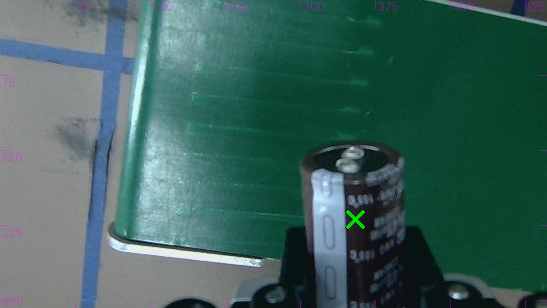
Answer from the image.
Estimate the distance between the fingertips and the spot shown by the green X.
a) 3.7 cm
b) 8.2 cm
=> a)
